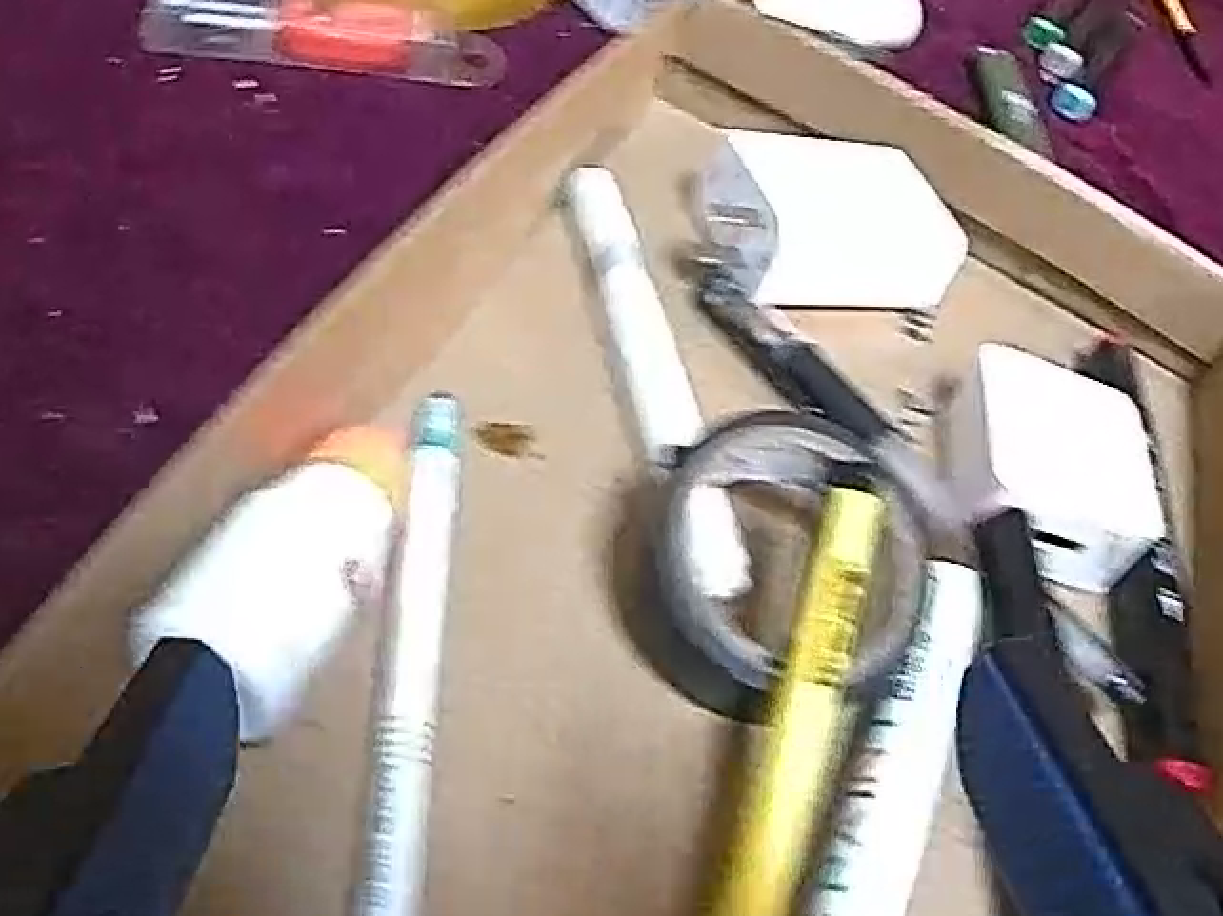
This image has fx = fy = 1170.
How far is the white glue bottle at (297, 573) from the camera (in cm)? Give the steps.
Real size ~ 2.8 cm
Opposite edges: (222, 516), (356, 619)
Size in pixels = sqrt((356 - 222)**2 + (619 - 516)**2) = 169 px
Depth = focal length * real size / size in pixels = 1170 * 2.8 / 169 = 19.4 cm
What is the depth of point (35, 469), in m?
0.206
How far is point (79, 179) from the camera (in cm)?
26.3
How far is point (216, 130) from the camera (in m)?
0.291
